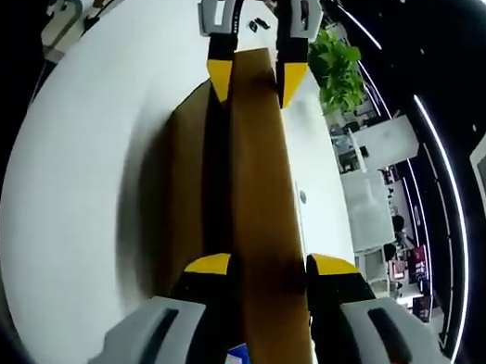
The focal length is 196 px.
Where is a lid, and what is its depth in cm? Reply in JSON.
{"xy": [258, 174], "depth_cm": 12.6}
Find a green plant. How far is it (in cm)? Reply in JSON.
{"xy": [337, 71], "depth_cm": 60.9}
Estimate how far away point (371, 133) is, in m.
4.979
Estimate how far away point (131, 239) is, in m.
0.164
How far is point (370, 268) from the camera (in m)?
1.926
